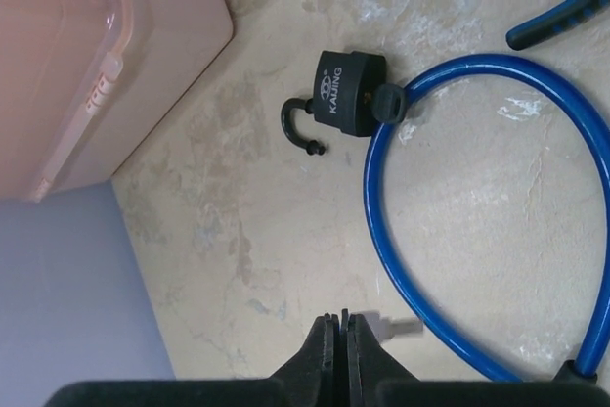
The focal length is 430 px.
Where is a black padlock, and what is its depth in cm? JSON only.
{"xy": [356, 102], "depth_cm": 29.2}
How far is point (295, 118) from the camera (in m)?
0.373
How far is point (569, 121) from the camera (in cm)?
23.8
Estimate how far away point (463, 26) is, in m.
0.262
